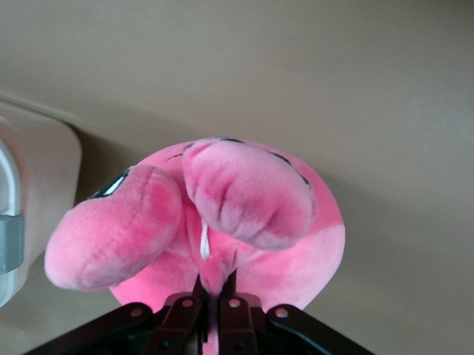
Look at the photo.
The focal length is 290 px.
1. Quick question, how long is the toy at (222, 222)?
About 15.4 centimetres.
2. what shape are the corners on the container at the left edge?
The visible corner is rounded.
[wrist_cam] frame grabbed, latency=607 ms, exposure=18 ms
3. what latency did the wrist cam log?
607 ms
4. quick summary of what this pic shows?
A pink plush toy is at the gripper's jaws over a plain grey-beige surface, with part of a pale container at the left.
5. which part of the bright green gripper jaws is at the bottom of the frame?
The jaws are black, not green.
